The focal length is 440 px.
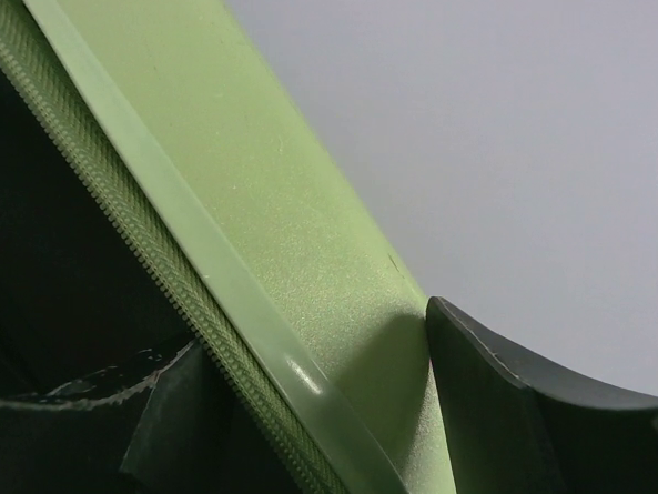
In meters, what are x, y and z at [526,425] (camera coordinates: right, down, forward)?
(0.029, 0.026, 0.063)

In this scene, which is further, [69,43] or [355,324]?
[355,324]

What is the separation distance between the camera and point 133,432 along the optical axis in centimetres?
6.4

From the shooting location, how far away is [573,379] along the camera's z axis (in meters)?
0.075

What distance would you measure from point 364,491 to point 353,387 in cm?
2.8

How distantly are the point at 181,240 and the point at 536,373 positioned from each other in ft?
0.248

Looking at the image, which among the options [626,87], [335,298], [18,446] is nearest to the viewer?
[18,446]

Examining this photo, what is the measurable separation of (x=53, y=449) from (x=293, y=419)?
53 millimetres

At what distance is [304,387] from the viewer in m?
0.100

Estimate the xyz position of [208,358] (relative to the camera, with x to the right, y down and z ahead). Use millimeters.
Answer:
(-27, 24, 96)

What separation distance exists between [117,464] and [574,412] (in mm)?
60

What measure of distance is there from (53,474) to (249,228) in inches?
2.98

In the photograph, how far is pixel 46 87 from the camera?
3.68 inches

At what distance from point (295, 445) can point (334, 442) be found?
0.034 feet

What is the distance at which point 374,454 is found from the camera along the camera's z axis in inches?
4.10

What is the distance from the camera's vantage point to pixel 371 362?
130mm

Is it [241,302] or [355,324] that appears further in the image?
[355,324]

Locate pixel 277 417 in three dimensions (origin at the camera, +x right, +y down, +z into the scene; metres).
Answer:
(-0.011, 0.037, 0.093)

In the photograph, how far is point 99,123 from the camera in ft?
0.314

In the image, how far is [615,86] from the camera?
0.977 feet

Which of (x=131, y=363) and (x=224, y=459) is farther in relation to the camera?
(x=224, y=459)

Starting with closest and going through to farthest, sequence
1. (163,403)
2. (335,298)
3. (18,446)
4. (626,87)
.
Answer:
(18,446) < (163,403) < (335,298) < (626,87)

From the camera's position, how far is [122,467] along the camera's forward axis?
62mm
